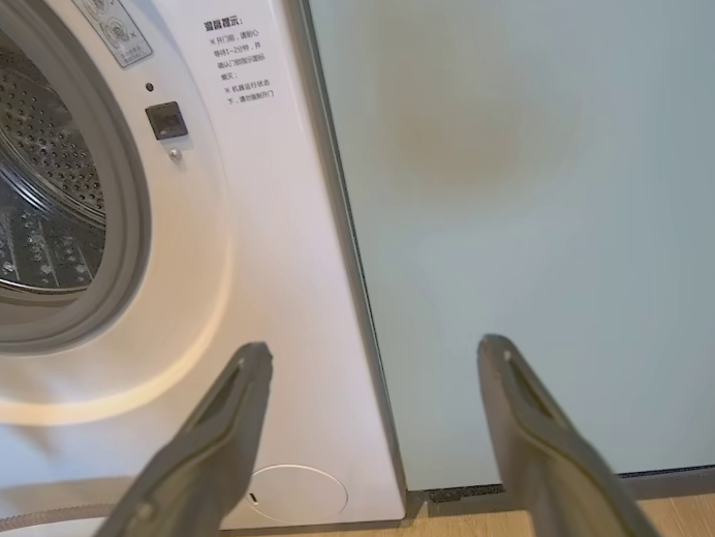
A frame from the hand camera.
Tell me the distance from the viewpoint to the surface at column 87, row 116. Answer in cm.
Its depth is about 34.8 centimeters.

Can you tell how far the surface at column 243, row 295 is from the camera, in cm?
Depth: 39.7 centimeters.

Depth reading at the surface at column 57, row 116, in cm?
Close to 69.6 centimeters.

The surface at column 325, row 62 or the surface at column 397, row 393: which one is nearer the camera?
That's the surface at column 325, row 62.

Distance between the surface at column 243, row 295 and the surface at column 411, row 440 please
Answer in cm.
21.4 centimeters or so.

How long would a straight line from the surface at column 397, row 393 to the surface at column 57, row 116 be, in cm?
Straight line: 59.2 centimeters.

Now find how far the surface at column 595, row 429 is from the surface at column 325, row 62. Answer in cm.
Around 39.1 centimeters.

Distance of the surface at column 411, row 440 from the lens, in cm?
That's 47.6 centimeters.

